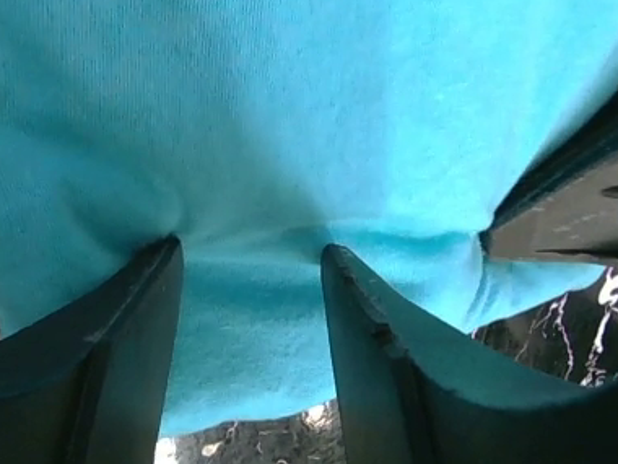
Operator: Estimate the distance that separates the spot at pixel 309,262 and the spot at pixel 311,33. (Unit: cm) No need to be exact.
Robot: 6 cm
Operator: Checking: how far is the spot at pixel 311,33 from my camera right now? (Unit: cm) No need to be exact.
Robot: 13 cm
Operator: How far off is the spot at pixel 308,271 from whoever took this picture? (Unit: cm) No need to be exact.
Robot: 17 cm
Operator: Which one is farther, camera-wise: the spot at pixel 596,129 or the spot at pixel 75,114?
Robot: the spot at pixel 596,129
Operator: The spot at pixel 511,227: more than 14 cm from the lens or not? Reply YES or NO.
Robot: YES
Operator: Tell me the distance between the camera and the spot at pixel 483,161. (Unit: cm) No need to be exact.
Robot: 17 cm
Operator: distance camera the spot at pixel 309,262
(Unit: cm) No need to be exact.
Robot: 16 cm
